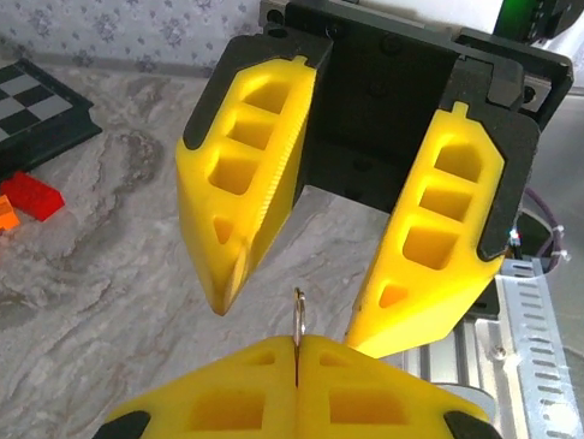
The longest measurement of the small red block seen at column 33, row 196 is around 65 mm.
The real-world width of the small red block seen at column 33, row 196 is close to 35 mm.
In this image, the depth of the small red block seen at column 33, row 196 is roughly 491 mm.
